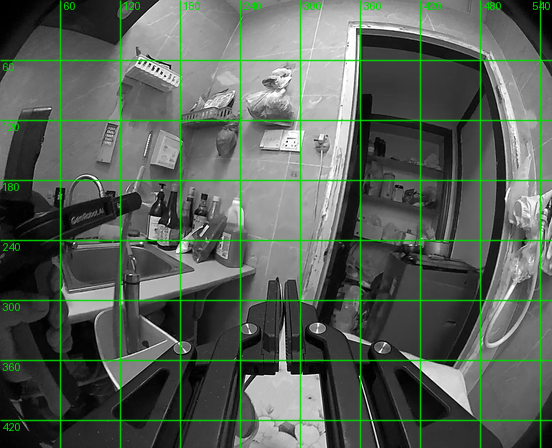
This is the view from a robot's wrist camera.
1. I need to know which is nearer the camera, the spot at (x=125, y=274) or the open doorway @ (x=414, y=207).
spot at (x=125, y=274)
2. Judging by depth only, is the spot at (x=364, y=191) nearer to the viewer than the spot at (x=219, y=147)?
no
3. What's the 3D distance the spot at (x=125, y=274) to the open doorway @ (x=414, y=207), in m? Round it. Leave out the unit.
2.0
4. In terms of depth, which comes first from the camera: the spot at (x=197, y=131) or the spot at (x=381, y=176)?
spot at (x=197, y=131)
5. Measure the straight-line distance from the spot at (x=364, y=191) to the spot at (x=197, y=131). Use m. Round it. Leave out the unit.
1.5
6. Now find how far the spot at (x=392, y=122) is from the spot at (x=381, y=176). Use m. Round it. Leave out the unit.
0.6
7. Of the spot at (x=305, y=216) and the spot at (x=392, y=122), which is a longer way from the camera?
spot at (x=392, y=122)
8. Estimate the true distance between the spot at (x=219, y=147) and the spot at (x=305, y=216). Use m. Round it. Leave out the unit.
0.5
